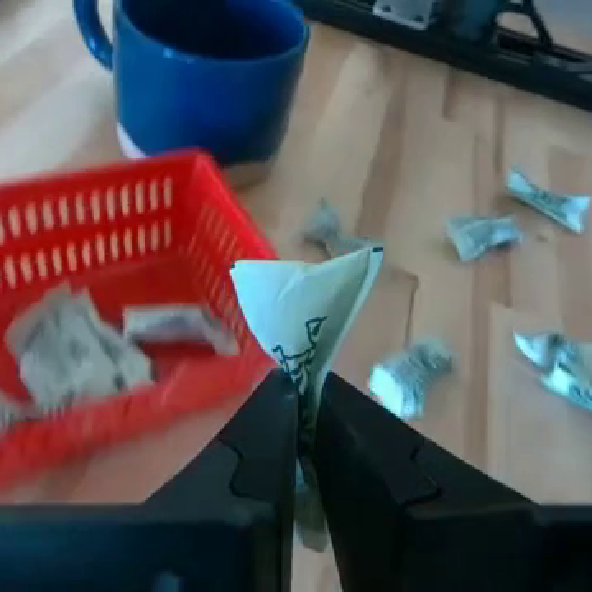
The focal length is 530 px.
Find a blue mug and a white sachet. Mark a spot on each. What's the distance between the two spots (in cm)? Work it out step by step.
Blue mug: pixel (235, 87), depth ≈ 26.2 cm
White sachet: pixel (564, 208), depth ≈ 36.6 cm
Gap across the image ≈ 22.7 cm
Depth gap = 36.6 - 26.2 = 10.4 cm
Total distance = √(gap across the image² + depth gap²) = √(22.7² + 10.4²) = 25.0 cm
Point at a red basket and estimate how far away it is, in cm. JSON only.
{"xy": [137, 229], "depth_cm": 26.2}
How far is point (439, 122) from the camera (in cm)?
41.6
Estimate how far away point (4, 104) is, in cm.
33.7
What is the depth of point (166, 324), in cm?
23.7
